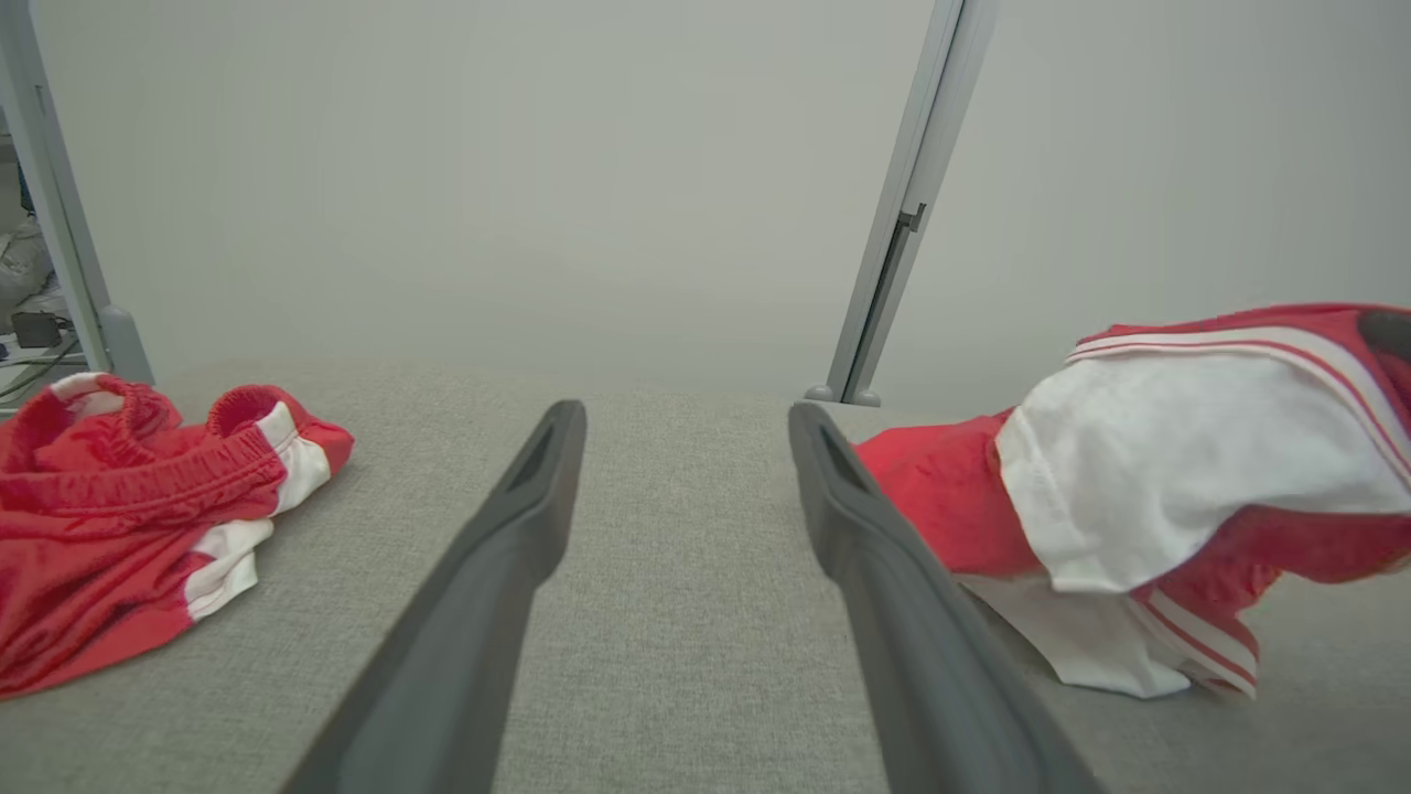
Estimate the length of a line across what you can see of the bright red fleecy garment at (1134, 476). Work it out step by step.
Physical span ≈ 16.5 cm
Opposite edges: (1134, 328), (1134, 694)
Apparent span = 694 - 328 = 366 px
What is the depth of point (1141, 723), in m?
0.22
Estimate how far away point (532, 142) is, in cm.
61.5
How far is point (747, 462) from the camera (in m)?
0.35
